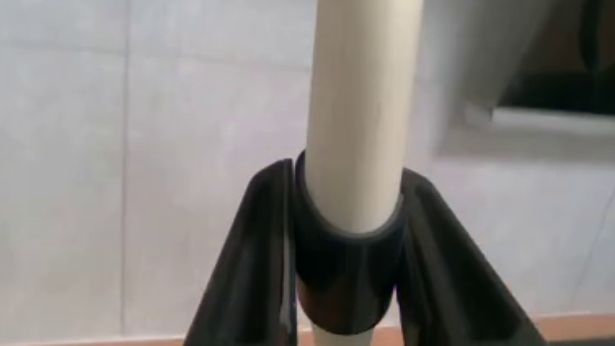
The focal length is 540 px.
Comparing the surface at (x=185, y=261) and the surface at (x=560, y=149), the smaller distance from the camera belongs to the surface at (x=185, y=261).
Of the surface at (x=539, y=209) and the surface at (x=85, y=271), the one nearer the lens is the surface at (x=85, y=271).
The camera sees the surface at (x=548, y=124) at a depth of 66 centimeters.
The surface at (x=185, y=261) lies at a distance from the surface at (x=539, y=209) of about 57 centimeters.
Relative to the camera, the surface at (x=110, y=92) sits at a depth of 61 centimeters.
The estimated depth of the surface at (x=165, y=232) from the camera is 70 centimeters.
